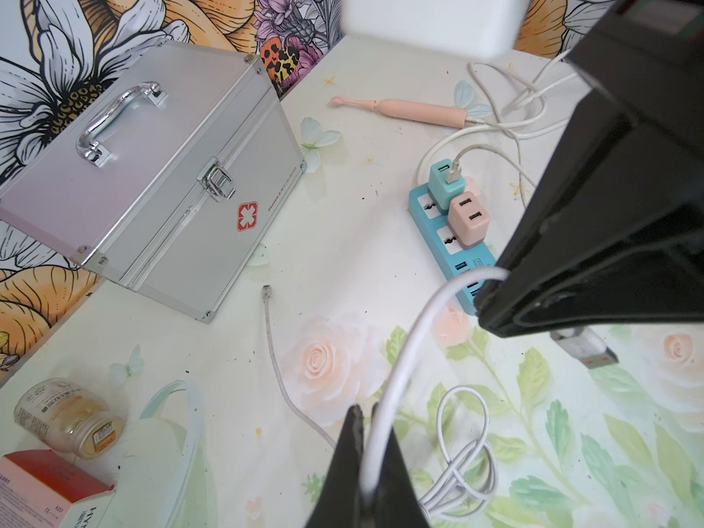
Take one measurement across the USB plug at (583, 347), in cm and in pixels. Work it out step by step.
Physical size ≈ 1.4 cm
Opposite edges: (574, 358), (596, 333)
Size in pixels = √((596 − 574)² + (358 − 333)²) = 33 px
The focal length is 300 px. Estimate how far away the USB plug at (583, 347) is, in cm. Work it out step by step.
Depth = focal length × physical size ÷ size in pixels = 300 × 1.4 ÷ 33 = 12.7 cm
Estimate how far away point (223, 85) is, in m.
0.305
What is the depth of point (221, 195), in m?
0.322
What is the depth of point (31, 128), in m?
0.319
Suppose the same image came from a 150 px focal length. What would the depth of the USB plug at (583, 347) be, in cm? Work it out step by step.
Depth = focal length × physical size ÷ size in pixels = 150 × 1.4 ÷ 33 = 6.4 cm
